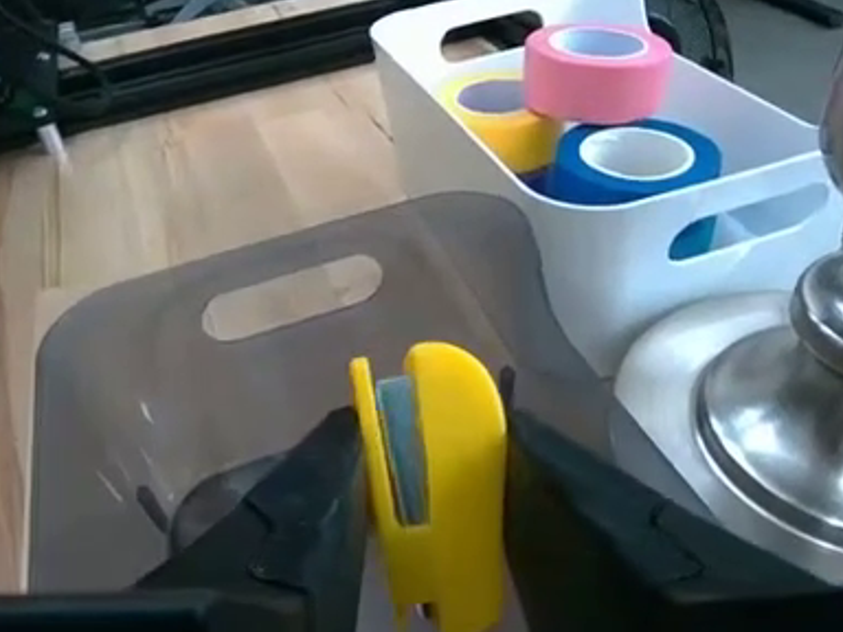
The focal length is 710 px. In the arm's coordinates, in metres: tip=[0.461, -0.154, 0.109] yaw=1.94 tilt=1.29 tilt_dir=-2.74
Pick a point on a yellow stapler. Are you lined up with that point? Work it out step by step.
Yellow stapler: at (440, 477)
Where the gripper would land, going straight down: (440, 436)
Offset right in the image: about -0.001 m
Offset up in the image: about -0.011 m
Image right, in the arm's axes = (cos(yaw), sin(yaw)) = (cos(1.94), sin(1.94)) = (-0.361, 0.933)
Image up, in the arm's axes = (-sin(yaw), cos(yaw)) = (-0.933, -0.361)
Move = offset right * image right + offset up * image up = -0.001 * (-0.361, 0.933) + (-0.011) * (-0.933, -0.361) = (0.011, 0.003) m
New position = tip + move = (0.461, -0.154) + (0.011, 0.003) = (0.472, -0.151) m
Distance to move = sqrt(0.011^2 + 0.003^2) = 0.011 m
Lined up (within 0.02 m)? 0.011 < 0.02, so yes
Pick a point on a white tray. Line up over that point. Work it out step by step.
White tray: at (756, 196)
Where the gripper would land, going straight down: (440, 436)
Offset right in the image: about 0.102 m
Offset up in the image: about 0.116 m
Image right, in the arm's axes = (cos(yaw), sin(yaw)) = (cos(1.94), sin(1.94)) = (-0.361, 0.933)
Image up, in the arm's axes = (-sin(yaw), cos(yaw)) = (-0.933, -0.361)
Move = offset right * image right + offset up * image up = 0.102 * (-0.361, 0.933) + 0.116 * (-0.933, -0.361) = (-0.145, 0.053) m
New position = tip + move = (0.461, -0.154) + (-0.145, 0.053) = (0.316, -0.101) m
Distance to move = sqrt((-0.145)^2 + 0.053^2) = 0.154 m
Already lined up (within 0.02 m)? 0.154 >= 0.02, so no
